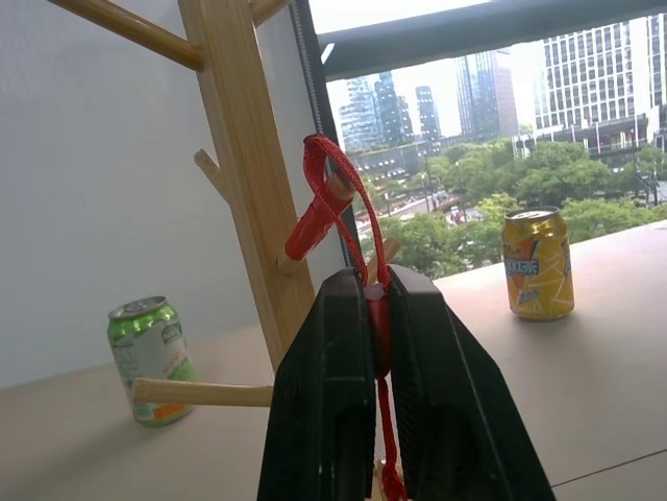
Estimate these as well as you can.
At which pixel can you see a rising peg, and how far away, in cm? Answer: [312, 224], 13.6 centimetres
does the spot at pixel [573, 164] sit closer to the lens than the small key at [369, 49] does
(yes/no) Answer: I can't see the small key here.
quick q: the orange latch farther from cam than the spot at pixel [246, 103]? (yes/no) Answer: I can't answer that: there isn't an orange latch in the photo.
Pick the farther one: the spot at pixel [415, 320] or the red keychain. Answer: That would be the red keychain.
